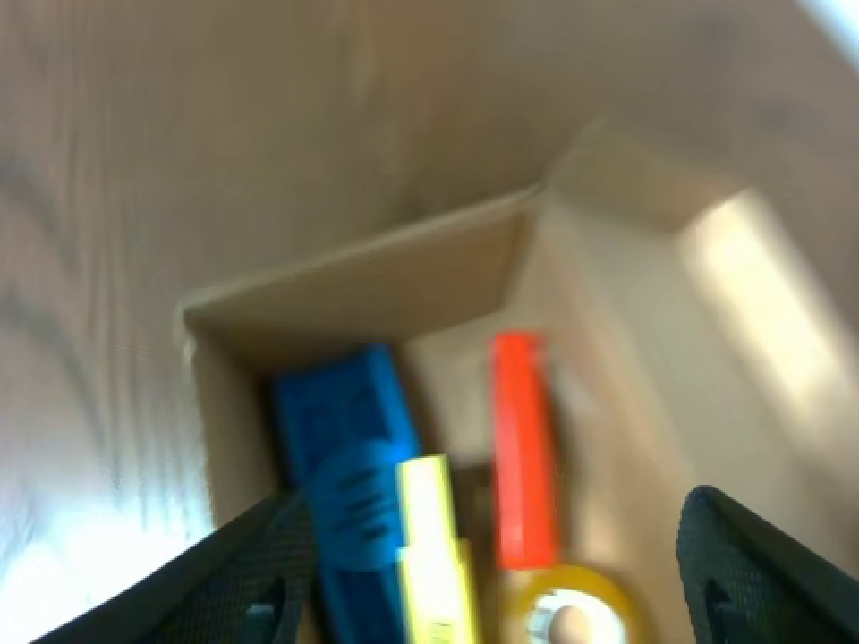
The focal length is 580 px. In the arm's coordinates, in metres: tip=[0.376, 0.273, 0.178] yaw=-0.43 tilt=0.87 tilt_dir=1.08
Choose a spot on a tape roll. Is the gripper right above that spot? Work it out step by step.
Tape roll: at (564, 587)
Spot straight below the gripper: (460, 568)
Error right in the picture ≈ 0.046 m
Error up in the picture ≈ -0.006 m
Picture right, in the arm's axes = (cos(yaw), sin(yaw)) = (cos(-0.43), sin(-0.43)) = (0.909, -0.417)
Picture up, in the arm's axes = (-sin(yaw), cos(yaw)) = (0.417, 0.909)
Move = error right × picture right + error up × picture up = 0.046 × (0.909, -0.417) + (-0.006) × (0.417, 0.909) = (0.039, -0.025) m
New position = tip + move = (0.376, 0.273) + (0.039, -0.025) = (0.415, 0.248) m
Length of the move = √(0.039² + (-0.025)²) = 0.046 m
Lined up (within 0.02 m)? 0.046 ≥ 0.02, so no
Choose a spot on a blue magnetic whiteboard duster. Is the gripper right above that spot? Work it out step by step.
Blue magnetic whiteboard duster: at (346, 432)
Spot straight below the gripper: (460, 568)
Error right in the picture ≈ -0.054 m
Error up in the picture ≈ 0.057 m
Picture right, in the arm's axes = (cos(yaw), sin(yaw)) = (cos(-0.43), sin(-0.43)) = (0.909, -0.417)
Picture up, in the arm's axes = (-sin(yaw), cos(yaw)) = (0.417, 0.909)
Move = error right × picture right + error up × picture up = -0.054 × (0.909, -0.417) + 0.057 × (0.417, 0.909) = (-0.025, 0.074) m
New position = tip + move = (0.376, 0.273) + (-0.025, 0.074) = (0.351, 0.347) m
Length of the move = √((-0.025)² + 0.074²) = 0.078 m
Lined up (within 0.02 m)? 0.078 ≥ 0.02, so no
